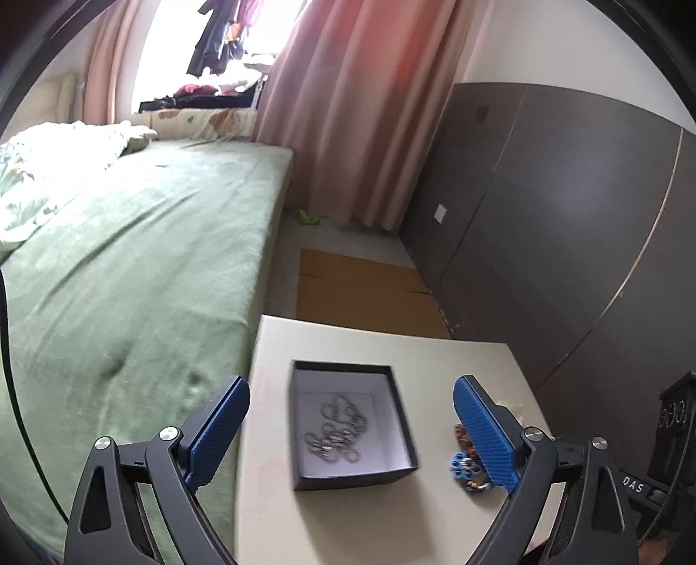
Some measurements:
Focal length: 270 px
The camera's distance to the spot at pixel (122, 250) comes out to 35 cm.
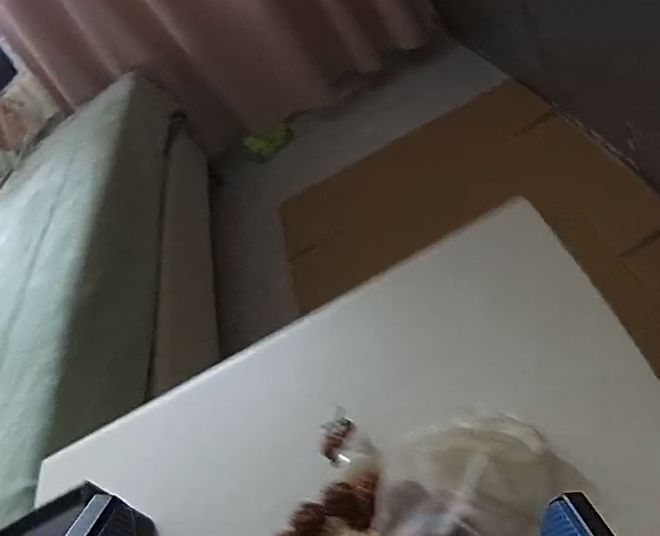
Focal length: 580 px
The camera's distance to the spot at pixel (216, 68) comes out to 151 cm.
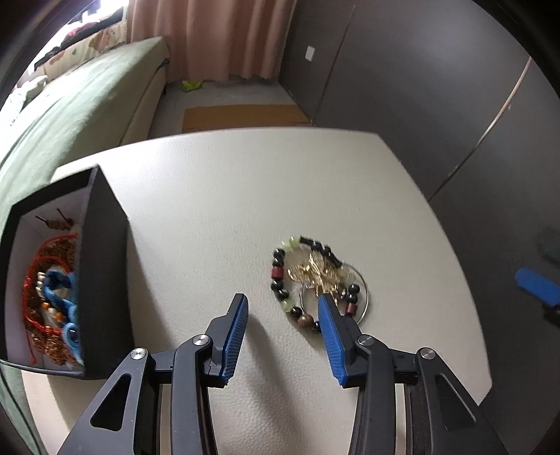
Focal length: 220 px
The camera's distance to the spot at pixel (256, 62) comes out to 105 cm.
